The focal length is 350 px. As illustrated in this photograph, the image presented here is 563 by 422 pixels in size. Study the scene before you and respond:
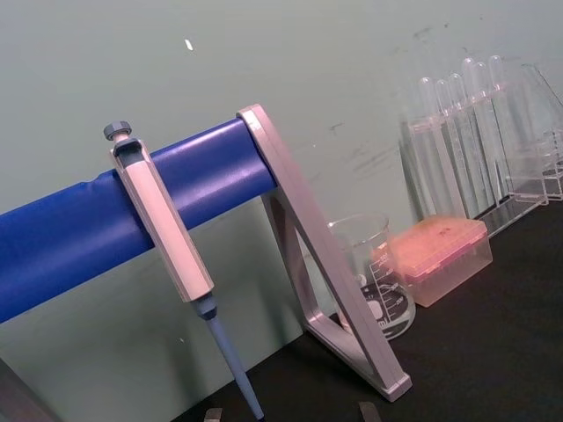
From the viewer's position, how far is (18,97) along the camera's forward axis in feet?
1.206

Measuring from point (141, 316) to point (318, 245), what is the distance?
0.257 metres

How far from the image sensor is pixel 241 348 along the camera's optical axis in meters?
0.478

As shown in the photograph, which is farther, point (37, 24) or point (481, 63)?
point (481, 63)

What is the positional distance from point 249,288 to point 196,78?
28.5cm

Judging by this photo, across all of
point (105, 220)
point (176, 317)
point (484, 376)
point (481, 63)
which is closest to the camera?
point (105, 220)

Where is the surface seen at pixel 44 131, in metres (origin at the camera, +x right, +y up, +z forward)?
(-0.263, 0.082, 0.379)

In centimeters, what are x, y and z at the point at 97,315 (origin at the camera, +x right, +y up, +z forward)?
(-21.9, -12.9, 40.6)

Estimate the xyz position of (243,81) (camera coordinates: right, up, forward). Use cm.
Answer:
(-5.2, 16.4, 45.6)

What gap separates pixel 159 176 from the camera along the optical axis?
240 mm

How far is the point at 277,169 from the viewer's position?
29.4 cm

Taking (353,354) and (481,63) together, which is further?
(481,63)

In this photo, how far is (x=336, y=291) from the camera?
0.318 meters

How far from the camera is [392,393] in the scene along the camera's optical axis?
337 mm

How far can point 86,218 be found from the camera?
0.238 metres

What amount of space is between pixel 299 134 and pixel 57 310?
0.369 meters

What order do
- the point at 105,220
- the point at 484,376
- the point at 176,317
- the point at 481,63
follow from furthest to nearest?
the point at 481,63, the point at 176,317, the point at 484,376, the point at 105,220

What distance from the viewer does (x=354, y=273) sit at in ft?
1.345

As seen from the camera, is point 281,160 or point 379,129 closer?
point 281,160

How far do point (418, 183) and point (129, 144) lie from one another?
47.1 cm

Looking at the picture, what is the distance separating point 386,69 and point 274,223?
0.315 m

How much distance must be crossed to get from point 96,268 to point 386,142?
445 mm

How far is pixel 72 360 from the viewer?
0.401 meters
